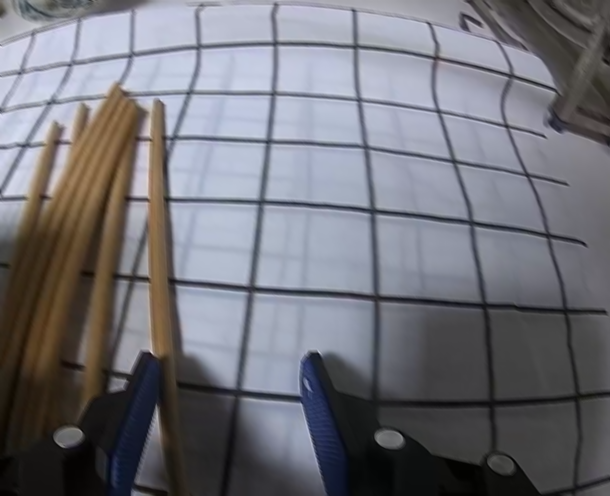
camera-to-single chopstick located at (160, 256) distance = 145 millimetres
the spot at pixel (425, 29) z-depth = 200 millimetres
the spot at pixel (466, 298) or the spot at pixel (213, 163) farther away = the spot at pixel (213, 163)
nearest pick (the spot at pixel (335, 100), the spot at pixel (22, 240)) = the spot at pixel (22, 240)
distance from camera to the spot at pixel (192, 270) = 146 millimetres
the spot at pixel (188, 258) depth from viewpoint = 148 millimetres
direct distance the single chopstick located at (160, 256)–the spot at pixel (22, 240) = 71 millimetres
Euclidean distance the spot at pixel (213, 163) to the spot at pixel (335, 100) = 79 millimetres
